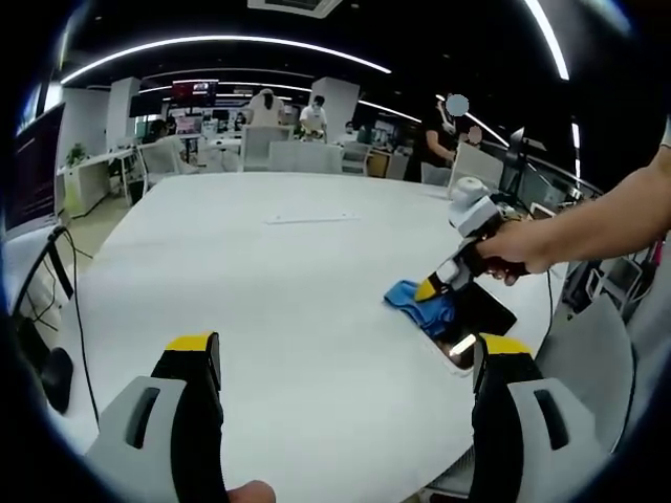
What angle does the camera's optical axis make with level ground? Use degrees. 29°
